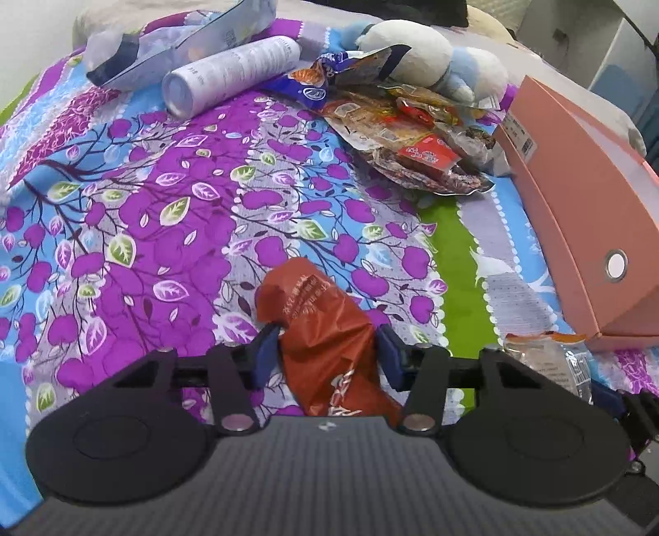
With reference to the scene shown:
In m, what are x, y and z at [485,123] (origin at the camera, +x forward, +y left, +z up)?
(0.393, -0.237, 0.206)

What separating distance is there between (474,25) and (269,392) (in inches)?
50.37

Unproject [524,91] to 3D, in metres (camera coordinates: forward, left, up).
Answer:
(0.286, -0.243, 0.209)

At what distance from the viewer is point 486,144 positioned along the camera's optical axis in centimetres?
30.0

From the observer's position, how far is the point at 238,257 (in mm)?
181

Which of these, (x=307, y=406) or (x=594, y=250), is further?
(x=594, y=250)

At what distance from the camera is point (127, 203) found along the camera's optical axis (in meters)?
0.184

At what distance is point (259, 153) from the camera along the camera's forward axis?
24.3 cm

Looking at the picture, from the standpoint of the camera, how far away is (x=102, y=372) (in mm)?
123

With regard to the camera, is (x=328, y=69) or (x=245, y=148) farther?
(x=328, y=69)

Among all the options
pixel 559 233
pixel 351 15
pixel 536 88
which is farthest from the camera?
pixel 351 15

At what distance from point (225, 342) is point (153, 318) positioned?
0.045m

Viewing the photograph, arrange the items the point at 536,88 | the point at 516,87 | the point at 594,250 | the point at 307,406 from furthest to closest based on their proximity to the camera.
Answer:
the point at 516,87
the point at 536,88
the point at 594,250
the point at 307,406

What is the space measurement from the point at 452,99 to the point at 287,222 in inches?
13.03

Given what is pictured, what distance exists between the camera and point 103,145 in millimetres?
202

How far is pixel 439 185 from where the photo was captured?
24.8 centimetres

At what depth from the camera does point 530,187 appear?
27.6cm

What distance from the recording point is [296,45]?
0.354 meters

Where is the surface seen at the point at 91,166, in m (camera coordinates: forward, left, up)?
(0.192, 0.198, 0.077)

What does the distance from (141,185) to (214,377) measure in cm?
18.3

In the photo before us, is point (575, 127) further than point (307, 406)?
Yes

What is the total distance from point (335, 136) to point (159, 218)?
187 millimetres

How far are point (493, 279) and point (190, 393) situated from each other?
21.4 centimetres
